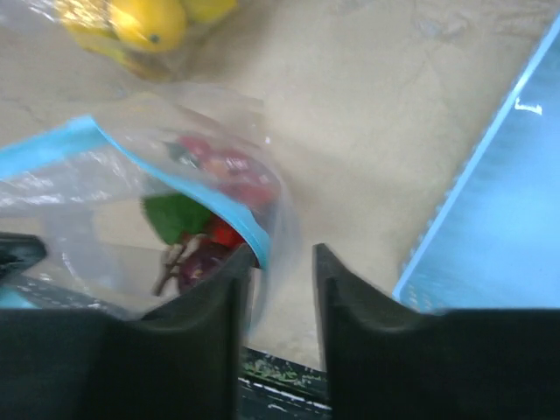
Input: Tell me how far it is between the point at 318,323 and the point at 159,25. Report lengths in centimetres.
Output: 29.3
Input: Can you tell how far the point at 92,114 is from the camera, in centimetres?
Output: 41.5
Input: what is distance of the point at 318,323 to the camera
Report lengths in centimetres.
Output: 9.8
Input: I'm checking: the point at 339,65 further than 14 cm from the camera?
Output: Yes.
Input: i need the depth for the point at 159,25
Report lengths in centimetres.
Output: 28.7
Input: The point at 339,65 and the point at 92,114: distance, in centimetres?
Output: 30.1
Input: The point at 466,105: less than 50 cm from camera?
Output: Yes.
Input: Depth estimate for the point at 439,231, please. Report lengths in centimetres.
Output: 32.3
